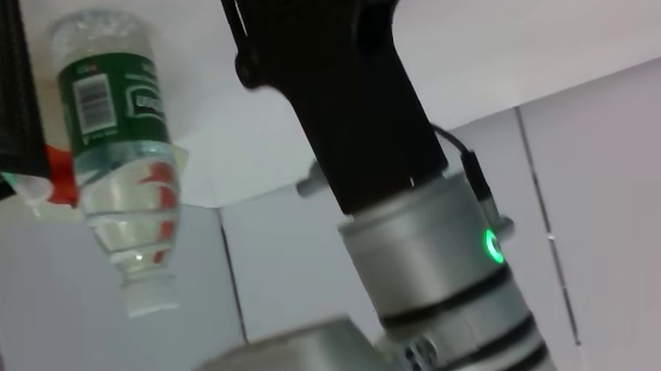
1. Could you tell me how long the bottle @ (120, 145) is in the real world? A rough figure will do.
It comes to about 18 cm.
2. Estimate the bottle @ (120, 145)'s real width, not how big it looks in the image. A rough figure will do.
Looks like 6 cm.
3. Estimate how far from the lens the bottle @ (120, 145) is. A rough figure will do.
It's about 41 cm away.
